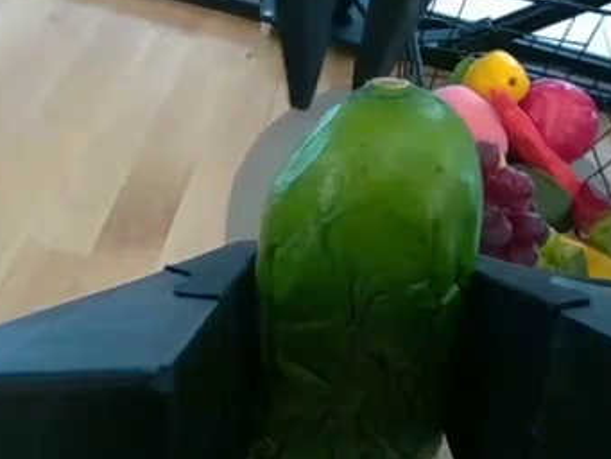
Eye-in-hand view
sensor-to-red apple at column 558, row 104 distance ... 49.8cm.
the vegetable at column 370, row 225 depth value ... 8.3cm.
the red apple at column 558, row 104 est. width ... 7.5cm.
